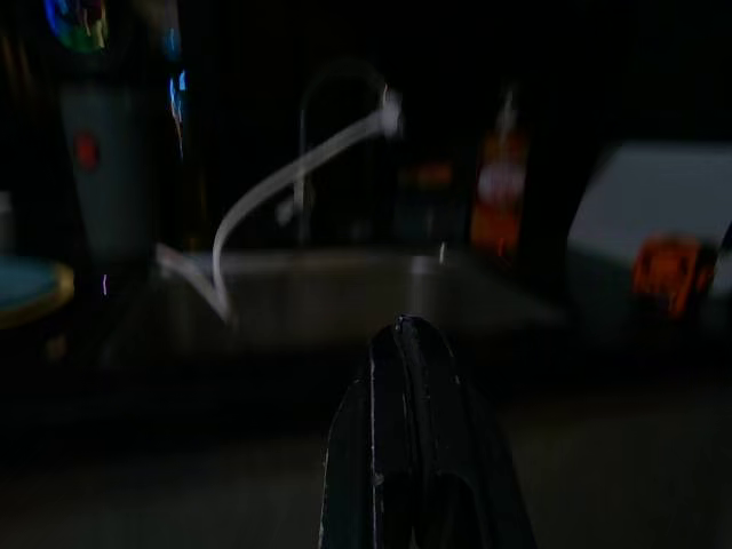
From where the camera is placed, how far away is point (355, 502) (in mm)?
66

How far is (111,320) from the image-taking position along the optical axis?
50.9 cm

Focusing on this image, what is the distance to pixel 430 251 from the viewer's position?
86.8 centimetres

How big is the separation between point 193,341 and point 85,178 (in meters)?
0.289

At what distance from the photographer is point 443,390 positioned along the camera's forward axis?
78mm

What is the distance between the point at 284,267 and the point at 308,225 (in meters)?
0.093

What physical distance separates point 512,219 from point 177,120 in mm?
573

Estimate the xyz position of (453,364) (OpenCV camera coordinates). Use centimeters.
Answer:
(1.6, 1.8, 8.5)

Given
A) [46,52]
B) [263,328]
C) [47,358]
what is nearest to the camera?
[47,358]

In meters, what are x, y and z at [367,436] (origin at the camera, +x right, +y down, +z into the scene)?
(0.000, 0.027, 0.073)

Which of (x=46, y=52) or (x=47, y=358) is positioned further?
(x=46, y=52)

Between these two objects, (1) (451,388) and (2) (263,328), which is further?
(2) (263,328)

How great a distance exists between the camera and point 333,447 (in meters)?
0.075

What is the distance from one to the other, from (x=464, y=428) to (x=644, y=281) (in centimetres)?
56.5

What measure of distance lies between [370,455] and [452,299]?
2.359 feet

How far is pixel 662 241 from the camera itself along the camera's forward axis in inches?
20.82

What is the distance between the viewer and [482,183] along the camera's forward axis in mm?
809

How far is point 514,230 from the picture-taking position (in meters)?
0.812

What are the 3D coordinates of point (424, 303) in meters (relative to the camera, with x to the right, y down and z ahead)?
(0.105, 0.066, 0.818)

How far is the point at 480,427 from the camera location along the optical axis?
74 millimetres

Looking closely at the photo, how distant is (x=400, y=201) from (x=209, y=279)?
0.374 meters

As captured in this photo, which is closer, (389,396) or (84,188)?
(389,396)

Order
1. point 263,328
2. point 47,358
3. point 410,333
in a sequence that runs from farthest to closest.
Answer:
1. point 263,328
2. point 47,358
3. point 410,333
